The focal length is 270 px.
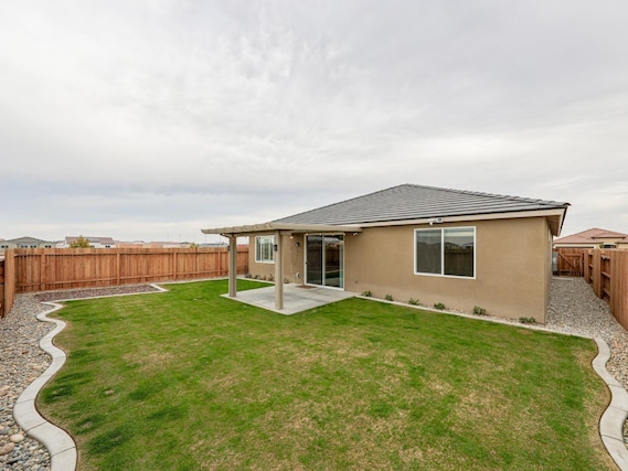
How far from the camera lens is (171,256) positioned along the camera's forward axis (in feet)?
48.9

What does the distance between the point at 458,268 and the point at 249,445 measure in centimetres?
753

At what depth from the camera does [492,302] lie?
24.8ft

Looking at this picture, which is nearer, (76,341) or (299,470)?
(299,470)

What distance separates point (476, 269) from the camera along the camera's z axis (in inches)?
309

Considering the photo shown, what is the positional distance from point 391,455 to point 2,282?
10.8m

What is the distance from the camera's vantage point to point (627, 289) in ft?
20.9

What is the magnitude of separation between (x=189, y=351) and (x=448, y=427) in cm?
459

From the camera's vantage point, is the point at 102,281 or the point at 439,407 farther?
the point at 102,281

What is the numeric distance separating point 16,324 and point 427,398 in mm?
9510

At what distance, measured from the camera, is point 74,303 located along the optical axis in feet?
31.1

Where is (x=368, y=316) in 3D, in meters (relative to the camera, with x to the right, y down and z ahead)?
(1.58, 2.33, 7.75)

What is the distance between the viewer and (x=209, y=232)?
34.6ft

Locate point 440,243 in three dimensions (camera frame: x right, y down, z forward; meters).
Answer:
(4.07, 0.27, 8.52)

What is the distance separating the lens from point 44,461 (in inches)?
103

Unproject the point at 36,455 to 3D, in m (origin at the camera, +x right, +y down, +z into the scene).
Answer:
(-2.65, 2.12, 2.73)

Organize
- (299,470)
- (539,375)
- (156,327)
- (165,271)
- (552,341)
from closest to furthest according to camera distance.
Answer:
(299,470) < (539,375) < (552,341) < (156,327) < (165,271)

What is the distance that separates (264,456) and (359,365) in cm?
235

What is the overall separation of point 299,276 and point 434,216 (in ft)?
23.1

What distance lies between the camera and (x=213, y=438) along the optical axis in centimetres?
288

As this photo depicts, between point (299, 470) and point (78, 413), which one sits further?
point (78, 413)

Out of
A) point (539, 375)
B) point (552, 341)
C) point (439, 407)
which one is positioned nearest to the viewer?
point (439, 407)

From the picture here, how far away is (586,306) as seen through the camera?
909cm
